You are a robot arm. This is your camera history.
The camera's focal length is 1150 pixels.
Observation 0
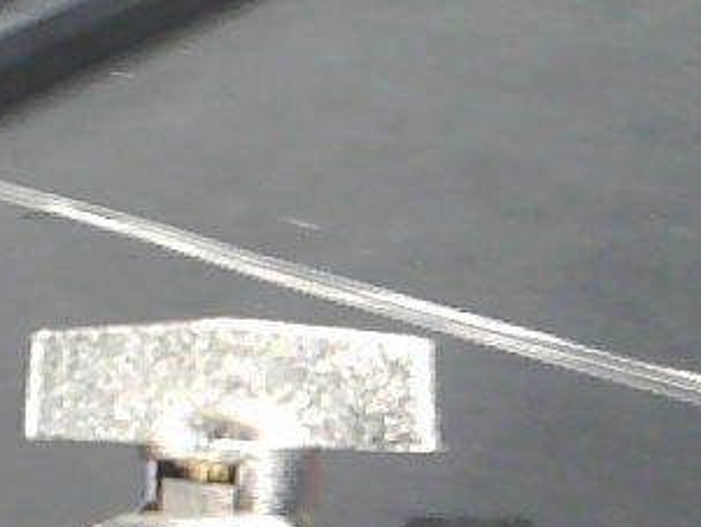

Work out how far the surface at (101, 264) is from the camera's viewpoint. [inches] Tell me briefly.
Depth: 32.3 in.
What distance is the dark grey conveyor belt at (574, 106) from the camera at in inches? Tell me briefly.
Approximately 39.2 in.
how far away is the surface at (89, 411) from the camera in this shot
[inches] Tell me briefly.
The depth is 7.2 in.
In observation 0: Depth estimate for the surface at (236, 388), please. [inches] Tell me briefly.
Looks like 7.2 in.
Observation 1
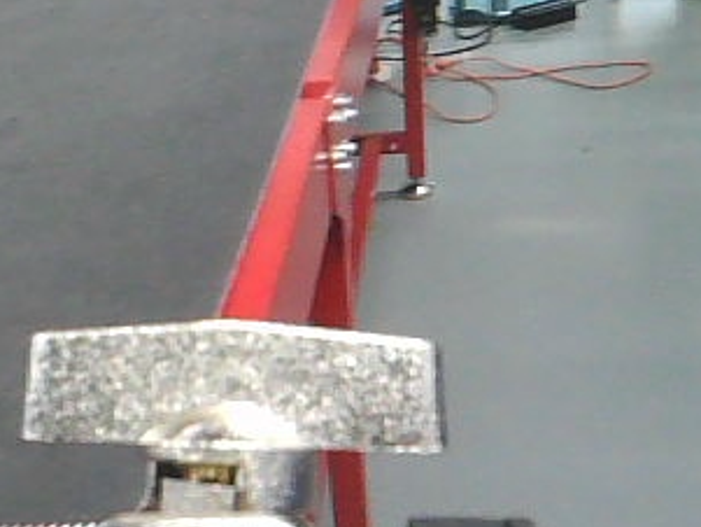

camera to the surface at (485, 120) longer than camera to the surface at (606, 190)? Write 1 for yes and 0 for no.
1
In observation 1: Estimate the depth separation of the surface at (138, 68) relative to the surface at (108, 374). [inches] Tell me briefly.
Roughly 41.2 in.
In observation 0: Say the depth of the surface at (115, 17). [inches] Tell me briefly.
I'd estimate 48.7 in.
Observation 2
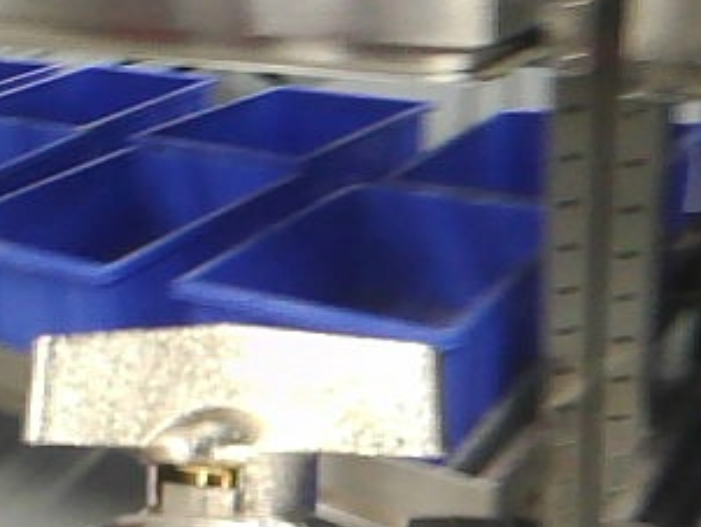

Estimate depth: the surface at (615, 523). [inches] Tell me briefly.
Estimated at 43.0 in.
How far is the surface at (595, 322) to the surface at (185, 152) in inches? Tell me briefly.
approx 38.7 in
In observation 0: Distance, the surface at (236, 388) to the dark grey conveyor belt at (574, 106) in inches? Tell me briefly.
About 33.4 in apart.
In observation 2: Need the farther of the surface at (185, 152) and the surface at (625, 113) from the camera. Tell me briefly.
The surface at (185, 152) is the farther one.
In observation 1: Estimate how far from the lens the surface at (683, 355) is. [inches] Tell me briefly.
The depth is 79.3 in.
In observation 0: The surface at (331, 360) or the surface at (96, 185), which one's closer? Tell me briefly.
The surface at (331, 360) is closer.
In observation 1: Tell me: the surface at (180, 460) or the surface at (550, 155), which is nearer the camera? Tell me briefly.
The surface at (180, 460), by the look of it.
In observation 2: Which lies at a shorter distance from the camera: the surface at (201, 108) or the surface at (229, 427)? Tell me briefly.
Going with the surface at (229, 427).
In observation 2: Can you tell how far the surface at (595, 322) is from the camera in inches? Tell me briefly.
It's roughly 43.5 in from the lens.
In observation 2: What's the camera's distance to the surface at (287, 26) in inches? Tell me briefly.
It's 38.3 in away.
